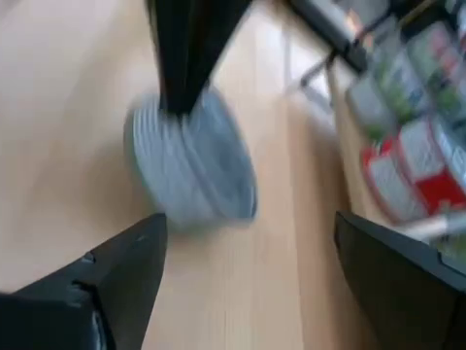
<question>Relative to my fingertips, how far to the side is the tin @ column 191, row 170?</question>
<answer>left by 0.9 inches</answer>
<question>Looking through the gripper camera, what's the vertical distance between the gripper's aim line and the tin @ column 191, row 170?</question>
<answer>up by 0.2 inches</answer>
<question>How much more must the gripper move forward for its fingers to be level with the tin @ column 191, row 170?</question>
<answer>1.7 inches</answer>
